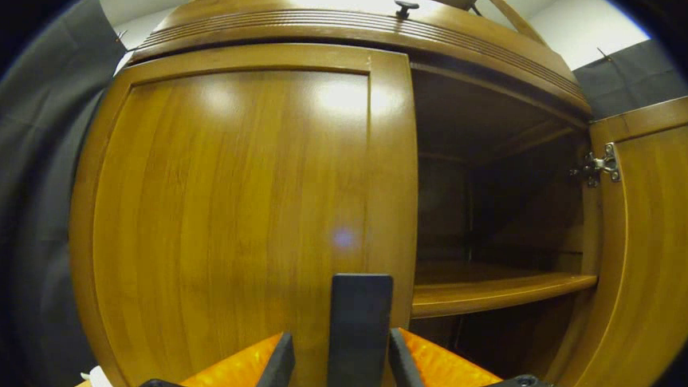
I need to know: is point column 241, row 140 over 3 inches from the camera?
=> Yep
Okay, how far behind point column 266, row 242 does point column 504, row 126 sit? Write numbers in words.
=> Six inches
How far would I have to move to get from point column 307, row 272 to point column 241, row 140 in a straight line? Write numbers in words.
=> Four inches
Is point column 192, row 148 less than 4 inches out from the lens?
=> Nope
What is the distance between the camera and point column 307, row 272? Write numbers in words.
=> Six inches
